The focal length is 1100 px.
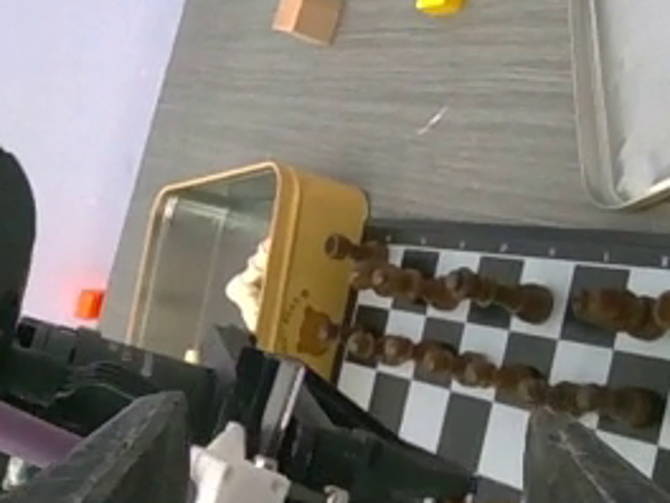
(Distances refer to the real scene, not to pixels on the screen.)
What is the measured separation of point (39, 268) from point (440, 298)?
1.915 feet

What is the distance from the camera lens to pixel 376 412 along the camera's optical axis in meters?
0.545

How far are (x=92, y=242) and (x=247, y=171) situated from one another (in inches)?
16.33

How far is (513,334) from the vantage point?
1.547ft

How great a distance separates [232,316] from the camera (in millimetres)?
730

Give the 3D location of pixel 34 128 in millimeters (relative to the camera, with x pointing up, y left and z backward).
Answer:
(108, 265, -985)

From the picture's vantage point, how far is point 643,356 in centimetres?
40.7

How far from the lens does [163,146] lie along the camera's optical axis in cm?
92.7

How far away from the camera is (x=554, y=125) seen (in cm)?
50.9

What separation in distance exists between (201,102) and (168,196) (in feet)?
0.493

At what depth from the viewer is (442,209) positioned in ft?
1.858

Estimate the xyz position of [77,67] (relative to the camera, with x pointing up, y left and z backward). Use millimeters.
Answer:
(163, 229, -996)

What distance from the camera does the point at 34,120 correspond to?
98.4 cm

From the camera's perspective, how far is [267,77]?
0.784 metres

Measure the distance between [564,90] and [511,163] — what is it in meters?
0.044

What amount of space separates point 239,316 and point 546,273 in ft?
0.985

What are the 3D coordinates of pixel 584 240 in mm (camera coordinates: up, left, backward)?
(4, -104, -451)
